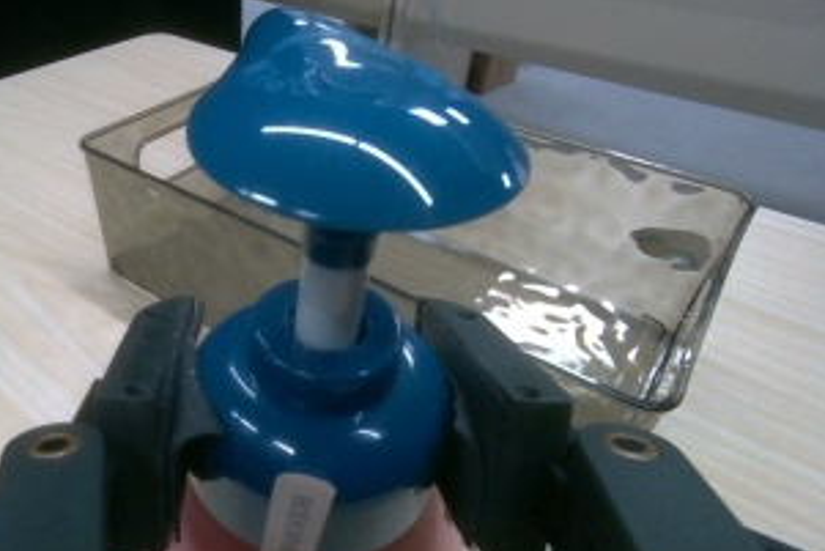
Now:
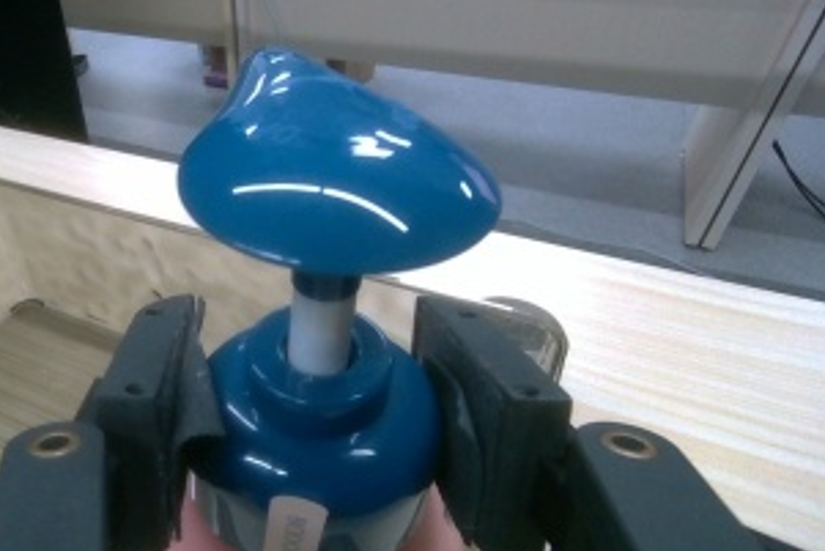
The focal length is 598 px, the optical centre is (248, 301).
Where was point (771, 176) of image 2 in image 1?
out of view
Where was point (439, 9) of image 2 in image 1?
[607, 17]
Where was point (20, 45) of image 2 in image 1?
[201, 0]
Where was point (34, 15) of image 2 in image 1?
out of view
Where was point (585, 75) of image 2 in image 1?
[753, 101]
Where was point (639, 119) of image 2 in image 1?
[804, 162]
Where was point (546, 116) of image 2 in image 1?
[695, 145]
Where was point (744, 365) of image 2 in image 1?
out of view
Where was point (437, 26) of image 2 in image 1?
[601, 33]
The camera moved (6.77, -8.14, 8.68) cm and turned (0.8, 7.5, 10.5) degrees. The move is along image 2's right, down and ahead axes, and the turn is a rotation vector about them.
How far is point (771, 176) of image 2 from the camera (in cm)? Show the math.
Match in image 1: out of view, so can't triangulate
Depth by eye ≈ 157.3 cm
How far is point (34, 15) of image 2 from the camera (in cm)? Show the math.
Match in image 1: out of view, so can't triangulate
Depth by eye ≈ 112.1 cm
